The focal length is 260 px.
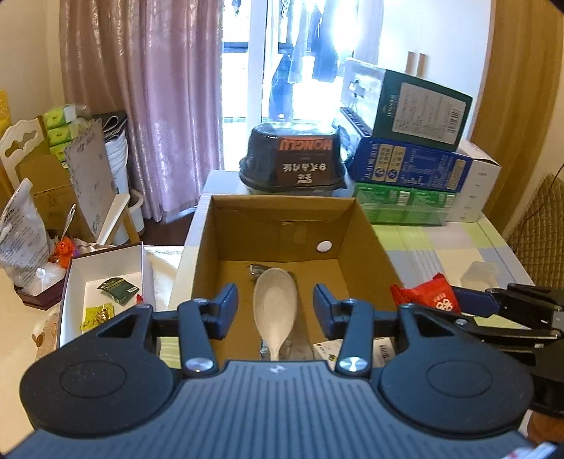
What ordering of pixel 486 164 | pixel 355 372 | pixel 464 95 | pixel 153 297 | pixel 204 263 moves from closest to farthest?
1. pixel 355 372
2. pixel 204 263
3. pixel 464 95
4. pixel 486 164
5. pixel 153 297

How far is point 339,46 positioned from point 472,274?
6.046 feet

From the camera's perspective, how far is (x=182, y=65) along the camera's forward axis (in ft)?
3.706

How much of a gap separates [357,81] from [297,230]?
0.347 metres

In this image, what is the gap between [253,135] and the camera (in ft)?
1.441

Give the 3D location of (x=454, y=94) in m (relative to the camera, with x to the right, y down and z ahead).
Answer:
(0.324, -0.238, 0.356)

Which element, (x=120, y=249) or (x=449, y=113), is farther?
(x=120, y=249)

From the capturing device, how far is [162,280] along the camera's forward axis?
2.293 feet

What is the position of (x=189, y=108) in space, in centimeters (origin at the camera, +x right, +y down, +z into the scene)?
(-48.1, -63.5, 128.8)

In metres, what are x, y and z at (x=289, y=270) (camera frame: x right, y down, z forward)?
(0.020, 0.075, 0.425)

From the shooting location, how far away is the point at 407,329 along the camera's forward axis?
73mm

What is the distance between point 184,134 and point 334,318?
59.57 inches

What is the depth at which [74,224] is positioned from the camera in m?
0.765

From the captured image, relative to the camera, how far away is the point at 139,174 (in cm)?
140.1

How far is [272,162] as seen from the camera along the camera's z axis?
0.439 m

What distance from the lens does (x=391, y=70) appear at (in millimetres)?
346

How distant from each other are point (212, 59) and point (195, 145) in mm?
511

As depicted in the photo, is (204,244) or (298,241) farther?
(298,241)

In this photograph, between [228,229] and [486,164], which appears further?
[486,164]

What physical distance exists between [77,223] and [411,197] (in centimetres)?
106.1

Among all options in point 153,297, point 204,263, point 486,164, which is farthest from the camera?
point 153,297

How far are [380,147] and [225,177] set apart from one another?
37.4cm

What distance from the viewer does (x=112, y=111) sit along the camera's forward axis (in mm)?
1210
